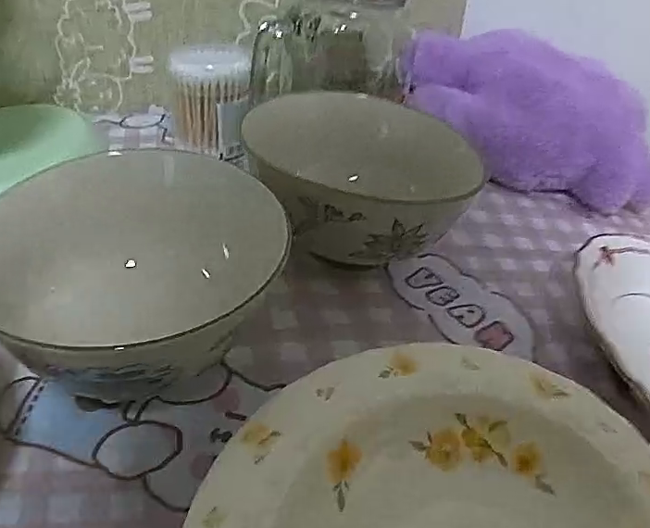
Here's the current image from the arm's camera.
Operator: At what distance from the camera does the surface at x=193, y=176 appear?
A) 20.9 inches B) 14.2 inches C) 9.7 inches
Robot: C
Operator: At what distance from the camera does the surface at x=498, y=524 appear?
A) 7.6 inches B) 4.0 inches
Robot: A
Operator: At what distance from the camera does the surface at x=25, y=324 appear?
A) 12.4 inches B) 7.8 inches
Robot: B
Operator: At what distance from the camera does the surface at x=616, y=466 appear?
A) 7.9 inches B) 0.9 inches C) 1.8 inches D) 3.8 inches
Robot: A
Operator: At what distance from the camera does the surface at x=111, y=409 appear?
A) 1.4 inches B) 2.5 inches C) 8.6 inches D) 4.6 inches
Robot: C
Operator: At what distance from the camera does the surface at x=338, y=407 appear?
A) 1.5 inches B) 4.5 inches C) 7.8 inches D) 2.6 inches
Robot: C
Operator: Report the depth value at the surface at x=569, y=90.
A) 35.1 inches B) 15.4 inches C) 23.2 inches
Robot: B
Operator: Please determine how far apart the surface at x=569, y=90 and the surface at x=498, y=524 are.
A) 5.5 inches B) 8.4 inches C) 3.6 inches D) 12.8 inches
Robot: D
